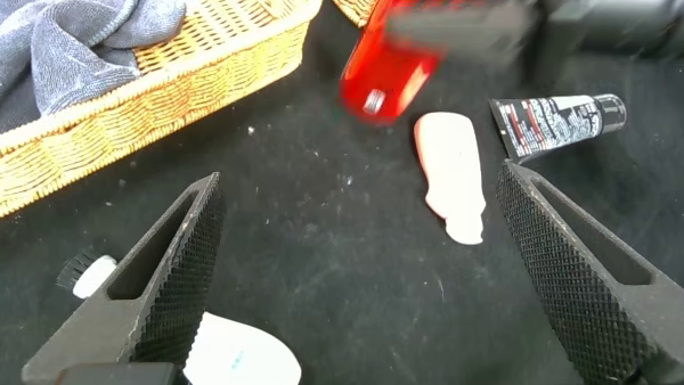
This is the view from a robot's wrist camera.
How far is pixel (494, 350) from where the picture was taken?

11.3 inches

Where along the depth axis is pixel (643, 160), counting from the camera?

17.0 inches

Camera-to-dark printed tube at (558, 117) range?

14.7 inches

